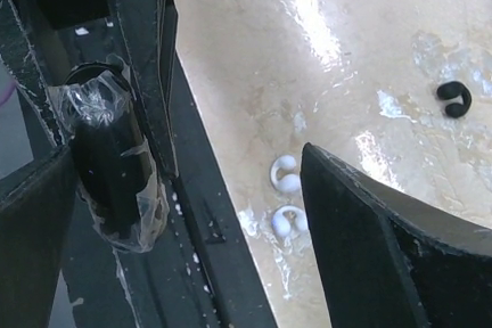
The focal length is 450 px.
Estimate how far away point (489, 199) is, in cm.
31.4
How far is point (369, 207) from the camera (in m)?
0.091
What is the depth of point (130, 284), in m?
0.352
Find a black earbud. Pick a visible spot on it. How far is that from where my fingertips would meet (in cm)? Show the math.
Where the fingertips would meet: at (189, 154), depth ~ 14.9 cm
Black earbud: at (451, 90), depth ~ 32.7 cm
Ahead = object depth - fingertip depth = 32.7 - 14.9 = 17.8 cm
Right of the fingertips ~ 19.1 cm
Down from the fingertips ~ -2.5 cm
Total distance = sqrt(ahead**2 + right**2 + down**2) = sqrt(17.8**2 + 19.1**2 + (-2.5)**2) = 26.2 cm
